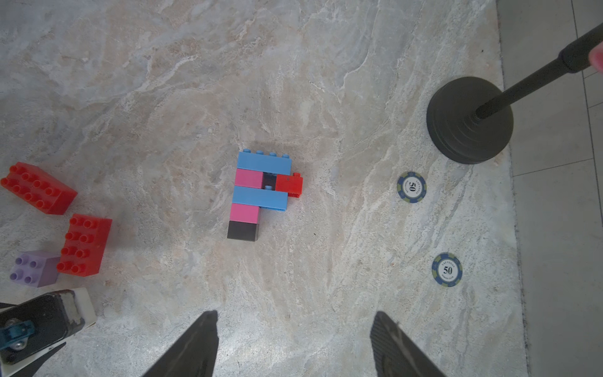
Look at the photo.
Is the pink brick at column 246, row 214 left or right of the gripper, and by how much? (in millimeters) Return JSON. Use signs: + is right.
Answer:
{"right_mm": -56}
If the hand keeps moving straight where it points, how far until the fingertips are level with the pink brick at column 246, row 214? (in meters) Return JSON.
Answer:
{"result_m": 0.150}
